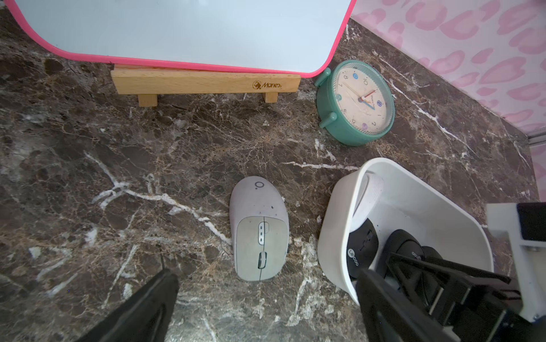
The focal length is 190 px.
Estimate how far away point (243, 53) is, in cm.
19.7
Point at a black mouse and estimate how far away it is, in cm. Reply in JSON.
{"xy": [363, 244], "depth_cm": 24.1}
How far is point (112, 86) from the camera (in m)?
0.215
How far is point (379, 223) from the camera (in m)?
0.294
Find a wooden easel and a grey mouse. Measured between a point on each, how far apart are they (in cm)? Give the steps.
Wooden easel: at (143, 81), depth ~ 17.5 cm
Grey mouse: at (258, 215), depth ~ 20.0 cm
Gap across the image ~ 15.9 cm
Depth gap = 20.0 - 17.5 = 2.5 cm
Straight-line distance = sqrt(gap across the image**2 + depth gap**2) = sqrt(15.9**2 + 2.5**2) = 16.1 cm
